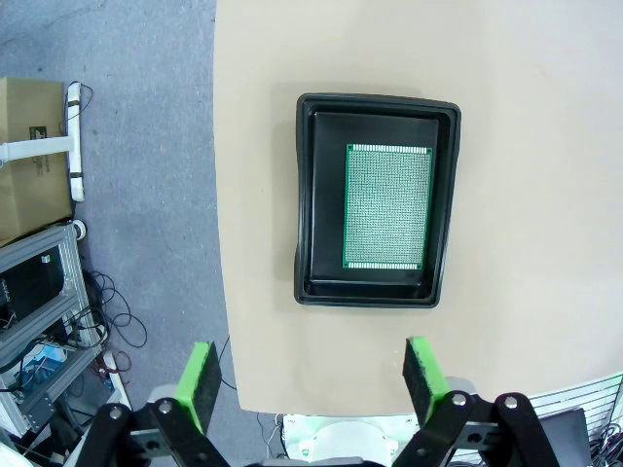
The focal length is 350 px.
What's the camera depth reading for the point at <548, 300>? In cm, please. Round it.
=> 35
Tell me if the point at <274, 274> is nearer to the camera than 20 centimeters.
=> Nope
quick check: the point at <112, 116> or the point at <224, 429> closer to cam?
=> point at <112, 116>
For the point at <97, 219> and the point at <254, 86>, whose distance to the camera is larger?
=> point at <97, 219>
Work out how far the point at <54, 217> is from the camera's viewpoint. In cm, please. Round it.
=> 117
Quick check: how far is the point at <54, 217> from the point at <274, 274>? In cm, please. Round it.
=> 129
